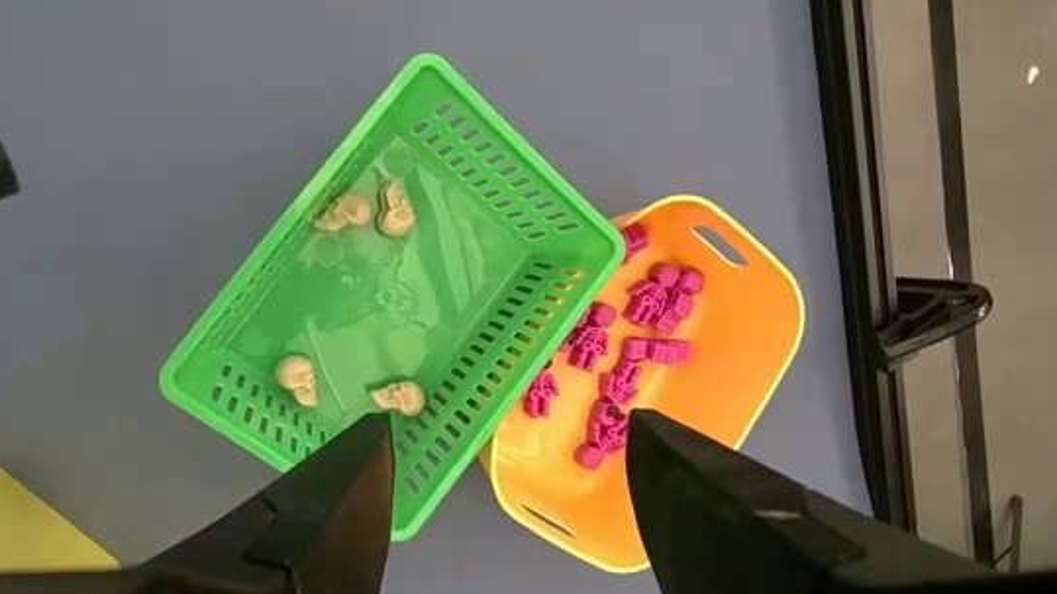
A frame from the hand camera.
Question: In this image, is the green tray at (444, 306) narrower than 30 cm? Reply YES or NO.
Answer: YES.

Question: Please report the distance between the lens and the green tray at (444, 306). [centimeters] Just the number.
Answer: 29.6

